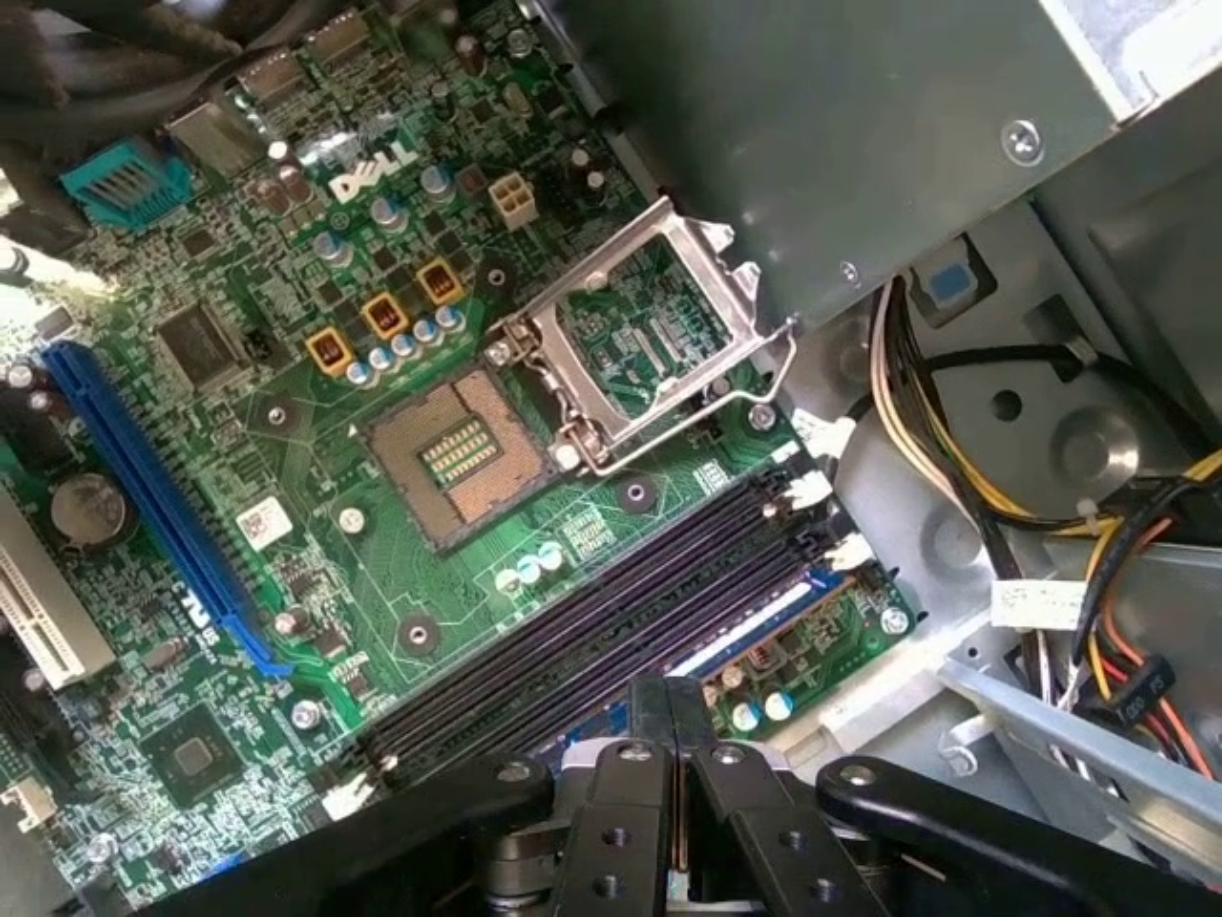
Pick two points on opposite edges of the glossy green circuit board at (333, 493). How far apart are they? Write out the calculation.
True span: about 15.7 cm
Endpoints: (122, 231), (463, 655)
Apparent span = sqrt((463 - 122)^2 + (655 - 231)^2) = 544 px
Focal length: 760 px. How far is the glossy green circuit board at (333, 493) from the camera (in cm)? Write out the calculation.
Depth = focal length * true span / apparent span = 760 * 15.7 / 544 = 21.9 cm
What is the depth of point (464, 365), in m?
0.217
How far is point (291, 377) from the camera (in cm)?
21.6
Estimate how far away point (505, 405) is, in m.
0.217
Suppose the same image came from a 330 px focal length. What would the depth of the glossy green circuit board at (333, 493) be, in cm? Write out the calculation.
Depth = focal length * true span / apparent span = 330 * 15.7 / 544 = 9.5 cm
